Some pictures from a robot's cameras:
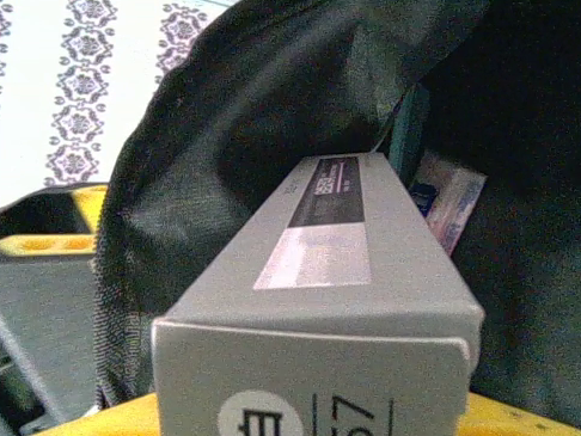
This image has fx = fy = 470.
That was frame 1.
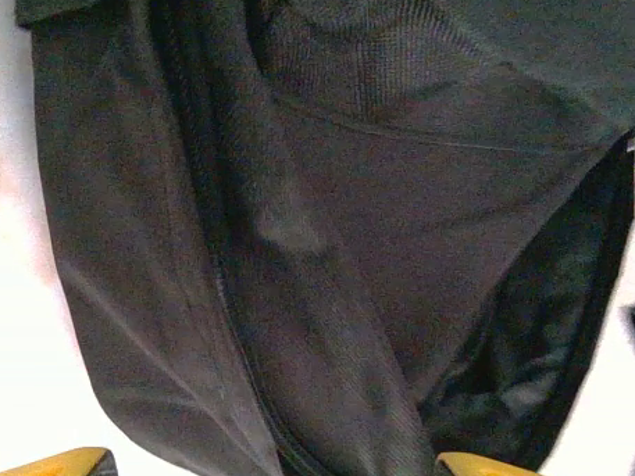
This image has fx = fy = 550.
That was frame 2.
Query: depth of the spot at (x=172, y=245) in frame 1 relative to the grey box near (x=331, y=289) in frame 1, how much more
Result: Close to 8.6 cm.
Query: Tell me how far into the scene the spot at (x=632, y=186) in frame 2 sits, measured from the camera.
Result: Roughly 30.1 cm from the viewpoint.
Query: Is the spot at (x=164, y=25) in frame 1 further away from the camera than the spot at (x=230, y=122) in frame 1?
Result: Yep
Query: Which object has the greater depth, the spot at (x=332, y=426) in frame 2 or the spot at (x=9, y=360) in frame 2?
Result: Farther: the spot at (x=9, y=360) in frame 2
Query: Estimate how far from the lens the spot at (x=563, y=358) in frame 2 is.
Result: Roughly 30.1 cm from the viewpoint.
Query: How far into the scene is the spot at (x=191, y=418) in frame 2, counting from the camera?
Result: Roughly 18.4 cm.
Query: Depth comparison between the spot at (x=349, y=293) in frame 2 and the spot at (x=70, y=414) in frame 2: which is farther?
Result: Looks like the spot at (x=70, y=414) in frame 2.
